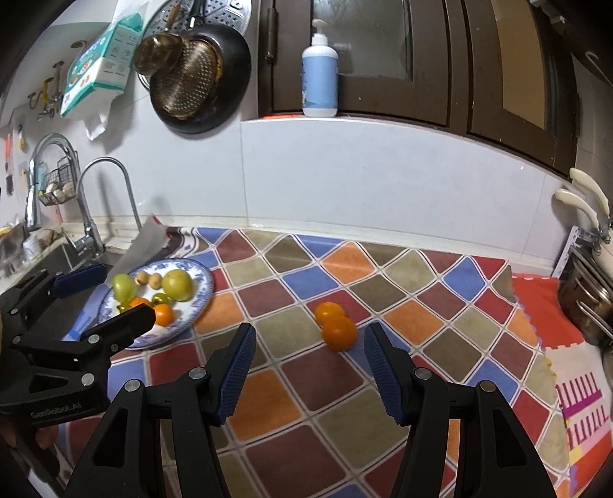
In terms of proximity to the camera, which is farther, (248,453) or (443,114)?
(443,114)

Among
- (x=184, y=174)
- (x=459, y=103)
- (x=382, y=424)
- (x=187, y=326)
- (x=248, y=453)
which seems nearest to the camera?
(x=248, y=453)

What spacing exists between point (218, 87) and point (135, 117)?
0.270m

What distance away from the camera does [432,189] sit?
348mm

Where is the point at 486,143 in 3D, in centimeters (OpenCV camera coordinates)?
(34.4, -23.4, 31.9)

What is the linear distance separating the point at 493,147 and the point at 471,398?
1.397ft

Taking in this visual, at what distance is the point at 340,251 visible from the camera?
40.1cm

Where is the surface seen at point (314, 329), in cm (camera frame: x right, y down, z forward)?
(0.5, 8.5, 29.4)

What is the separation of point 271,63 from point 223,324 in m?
0.468

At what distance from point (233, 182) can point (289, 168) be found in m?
0.115

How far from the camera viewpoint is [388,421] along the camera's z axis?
187 mm

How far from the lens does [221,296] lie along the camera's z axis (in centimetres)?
34.2

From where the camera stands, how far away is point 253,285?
1.204ft

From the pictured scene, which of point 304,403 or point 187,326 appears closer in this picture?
point 304,403

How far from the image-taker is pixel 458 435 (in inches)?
6.19

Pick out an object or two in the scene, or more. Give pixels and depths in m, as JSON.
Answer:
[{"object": "soap bottle", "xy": [320, 73], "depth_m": 0.284}, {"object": "mat", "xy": [345, 402], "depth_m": 0.208}, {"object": "pan", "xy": [195, 81], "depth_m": 0.267}, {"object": "blue-and-white plate", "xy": [199, 303], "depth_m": 0.312}]

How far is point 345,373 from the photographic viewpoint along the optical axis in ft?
0.787

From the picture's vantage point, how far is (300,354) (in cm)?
26.1
